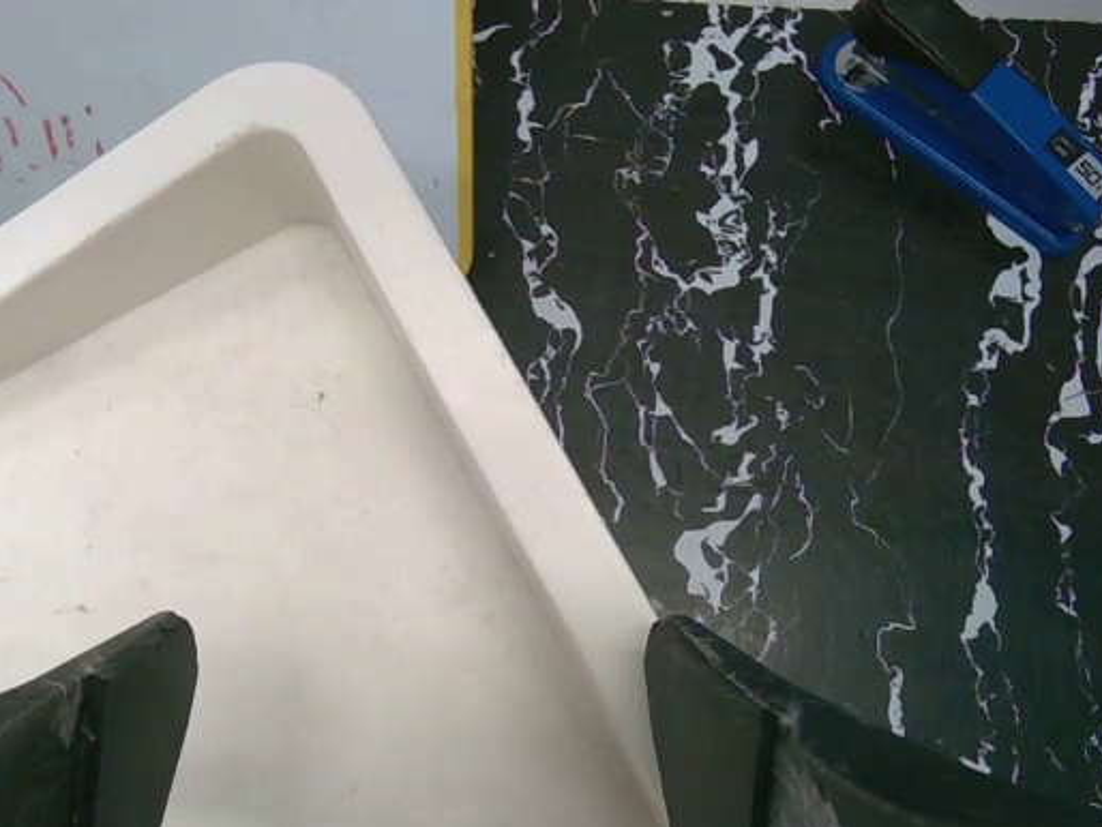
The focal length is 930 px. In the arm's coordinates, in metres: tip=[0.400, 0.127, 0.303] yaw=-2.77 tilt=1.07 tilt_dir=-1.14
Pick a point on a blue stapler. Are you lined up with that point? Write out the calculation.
Blue stapler: pixel (968, 108)
Where the gripper would land, going straight down: (444, 649)
Gap right in the picture ≈ 0.214 m
Gap up in the picture ≈ 0.251 m
Picture right, in the arm's axes = (cos(yaw), sin(yaw)) = (cos(-2.77), sin(-2.77)) = (-0.932, -0.363)
Picture up, in the arm's axes = (-sin(yaw), cos(yaw)) = (0.363, -0.932)
Move = gap right × picture right + gap up × picture up = 0.214 × (-0.932, -0.363) + 0.251 × (0.363, -0.932) = (-0.108, -0.312) m
Target = tip + move = (0.400, 0.127) + (-0.108, -0.312) = (0.292, -0.185) m
Length of the move = √((-0.108)² + (-0.312)²) = 0.330 m
Lined up (within 0.02 m)? 0.330 ≥ 0.02, so no
